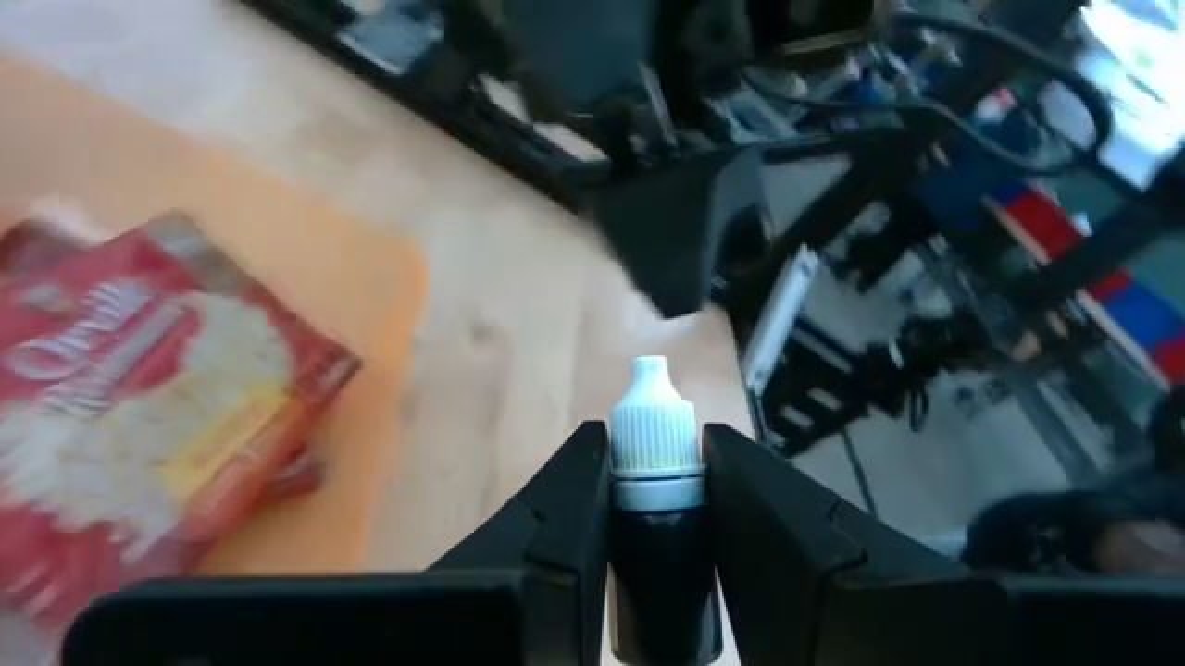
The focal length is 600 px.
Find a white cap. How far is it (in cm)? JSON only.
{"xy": [656, 424], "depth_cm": 10.2}
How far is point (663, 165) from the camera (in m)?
0.196
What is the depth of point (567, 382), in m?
0.413
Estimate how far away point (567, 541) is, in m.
0.065
